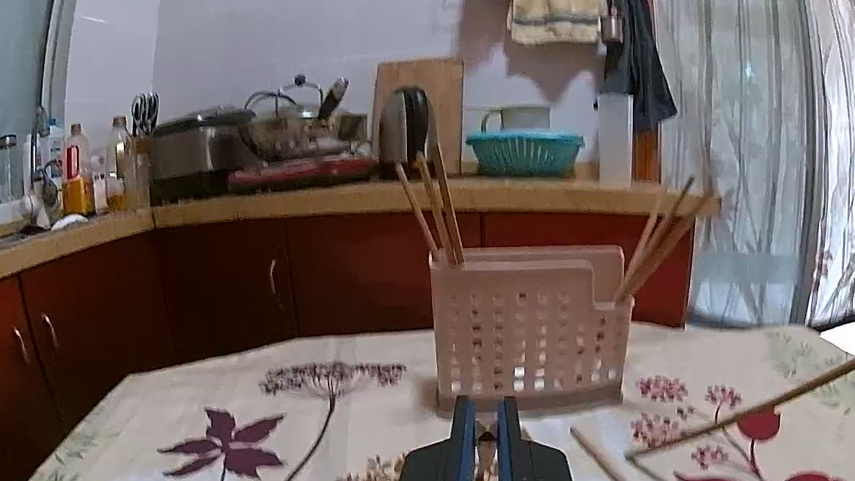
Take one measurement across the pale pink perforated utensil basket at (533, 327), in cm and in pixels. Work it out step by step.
Actual size ≈ 17.8 cm
Edge pixels: (435, 330), (629, 326)
Size in the image = √((629 - 435)² + (330 - 326)²) = 194 px
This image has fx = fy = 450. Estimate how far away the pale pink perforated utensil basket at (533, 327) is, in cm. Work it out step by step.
Distance = focal length · actual size / size in the image = 450 · 17.8 / 194 = 41.3 cm
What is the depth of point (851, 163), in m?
1.31
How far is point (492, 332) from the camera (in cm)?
38.9
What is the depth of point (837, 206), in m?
1.35
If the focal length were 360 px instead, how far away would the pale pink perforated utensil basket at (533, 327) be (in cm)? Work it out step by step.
Distance = focal length · actual size / size in the image = 360 · 17.8 / 194 = 33.0 cm
